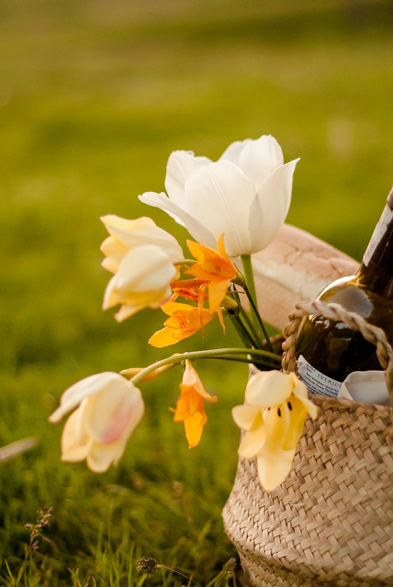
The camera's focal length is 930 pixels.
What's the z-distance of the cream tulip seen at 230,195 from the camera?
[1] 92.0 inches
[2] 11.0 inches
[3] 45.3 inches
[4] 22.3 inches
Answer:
4
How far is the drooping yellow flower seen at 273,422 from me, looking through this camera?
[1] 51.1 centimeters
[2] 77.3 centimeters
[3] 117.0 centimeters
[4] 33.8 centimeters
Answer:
1
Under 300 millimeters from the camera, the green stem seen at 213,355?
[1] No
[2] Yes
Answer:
1
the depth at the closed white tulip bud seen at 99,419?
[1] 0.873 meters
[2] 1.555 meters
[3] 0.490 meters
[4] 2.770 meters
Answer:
3
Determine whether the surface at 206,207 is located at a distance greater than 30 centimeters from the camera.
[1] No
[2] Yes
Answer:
2
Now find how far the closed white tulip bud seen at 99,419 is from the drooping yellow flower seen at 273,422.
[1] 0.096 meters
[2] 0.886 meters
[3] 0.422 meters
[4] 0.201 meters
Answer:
1
